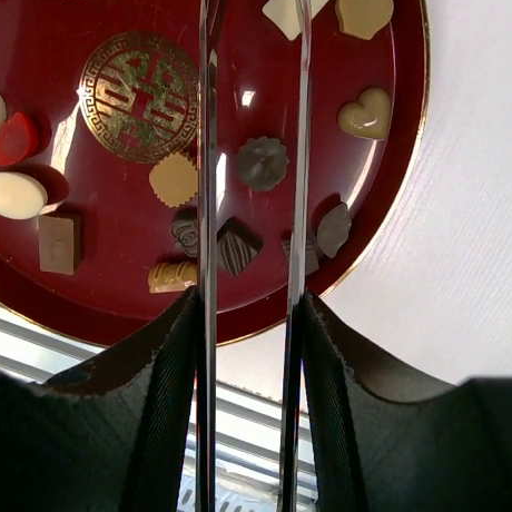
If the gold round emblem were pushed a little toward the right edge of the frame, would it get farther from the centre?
No
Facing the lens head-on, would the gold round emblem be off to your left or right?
Right
